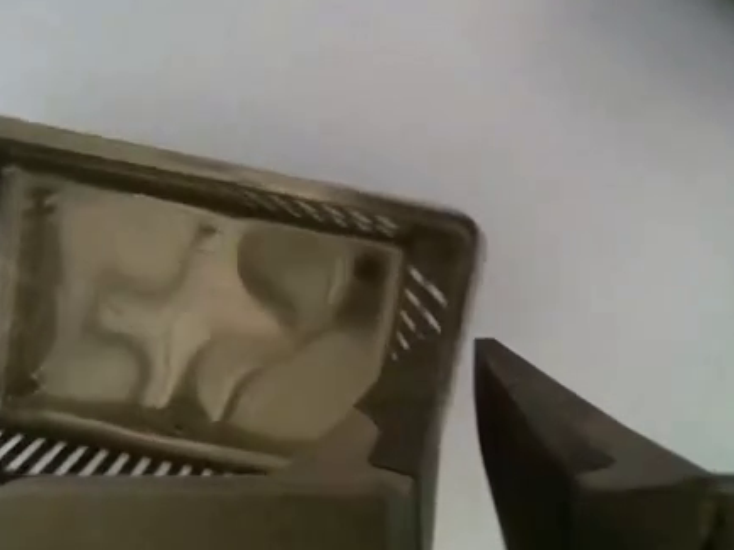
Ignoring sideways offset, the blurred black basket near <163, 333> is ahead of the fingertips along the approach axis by 2.0 inches.
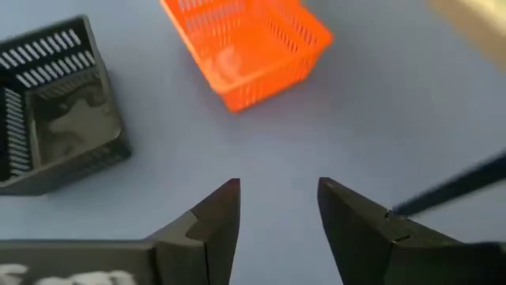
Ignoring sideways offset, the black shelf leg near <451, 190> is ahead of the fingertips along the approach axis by 3.0 inches.
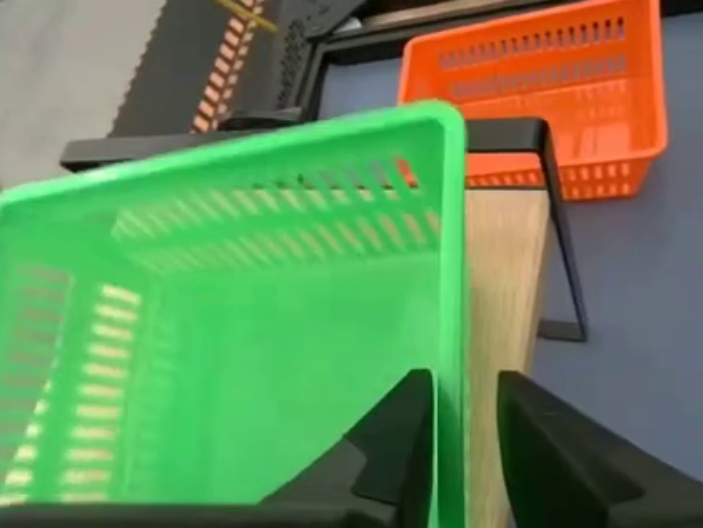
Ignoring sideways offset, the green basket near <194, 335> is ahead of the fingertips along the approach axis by 3.7 inches.
